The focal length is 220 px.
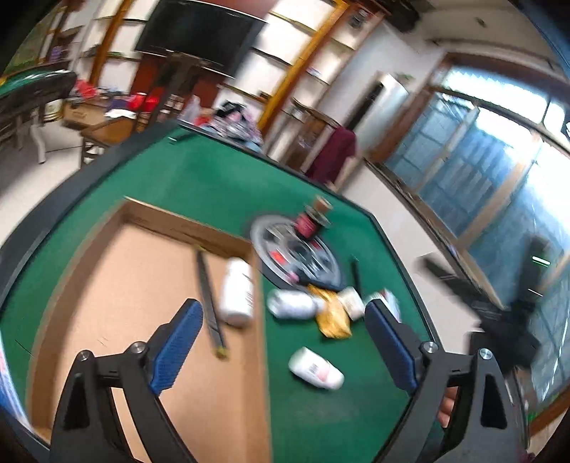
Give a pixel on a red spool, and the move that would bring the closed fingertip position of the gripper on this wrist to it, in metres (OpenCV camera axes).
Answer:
(310,221), offset (0.054, -0.072, 0.307)

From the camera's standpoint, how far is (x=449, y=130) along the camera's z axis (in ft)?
4.55

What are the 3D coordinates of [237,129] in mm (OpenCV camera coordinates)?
(-395, -929, 1658)

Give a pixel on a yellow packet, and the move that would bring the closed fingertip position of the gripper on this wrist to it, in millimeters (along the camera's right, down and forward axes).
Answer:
(333, 315), offset (73, 76, 172)

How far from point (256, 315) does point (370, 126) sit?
205.8 centimetres

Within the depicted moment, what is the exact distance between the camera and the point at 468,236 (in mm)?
1037

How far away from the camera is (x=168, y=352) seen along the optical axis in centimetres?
6.9

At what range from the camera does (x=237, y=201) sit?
444 mm

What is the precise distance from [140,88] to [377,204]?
269.8 cm

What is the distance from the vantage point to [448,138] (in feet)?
4.58

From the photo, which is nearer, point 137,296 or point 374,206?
point 137,296

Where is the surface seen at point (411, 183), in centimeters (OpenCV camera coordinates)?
(116.8, -51.1, 171.5)

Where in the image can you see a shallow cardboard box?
(89, 256)

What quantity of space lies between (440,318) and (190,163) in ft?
4.72

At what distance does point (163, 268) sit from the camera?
0.24 meters

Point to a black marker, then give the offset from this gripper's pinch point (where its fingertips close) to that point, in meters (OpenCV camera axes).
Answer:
(210, 303), offset (-0.082, 0.037, 0.101)

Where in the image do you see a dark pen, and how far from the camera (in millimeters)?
[356, 276], 454 millimeters

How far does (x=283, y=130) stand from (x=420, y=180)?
1390 mm

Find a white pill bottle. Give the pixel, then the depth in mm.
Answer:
(237,292), 240 mm

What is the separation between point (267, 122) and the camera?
1.97 meters

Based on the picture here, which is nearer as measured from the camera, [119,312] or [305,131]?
[119,312]

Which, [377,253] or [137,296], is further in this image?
[377,253]

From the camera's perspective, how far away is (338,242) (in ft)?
1.80
